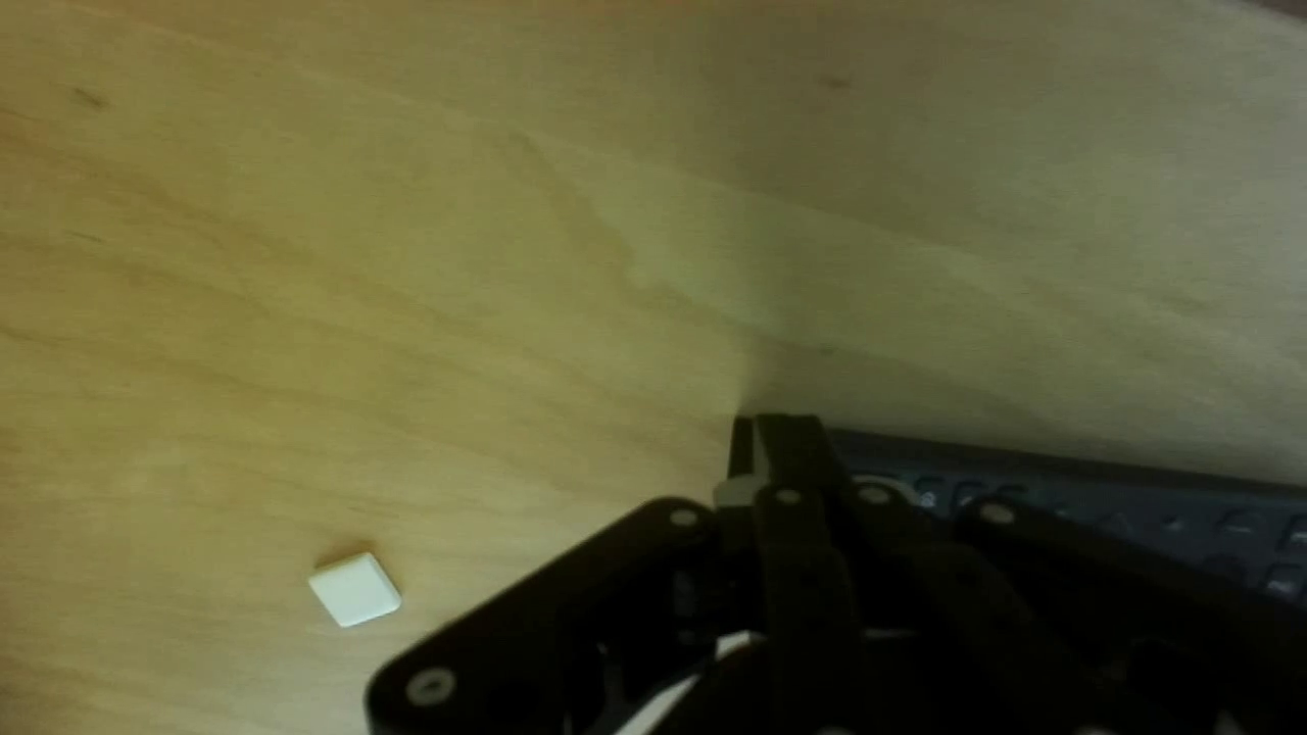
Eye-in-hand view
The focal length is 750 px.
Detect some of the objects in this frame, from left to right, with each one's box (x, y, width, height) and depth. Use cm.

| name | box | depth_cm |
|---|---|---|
| white square tile | [309, 553, 92, 74] | 21.1 |
| black keyboard | [831, 430, 476, 176] | 17.5 |

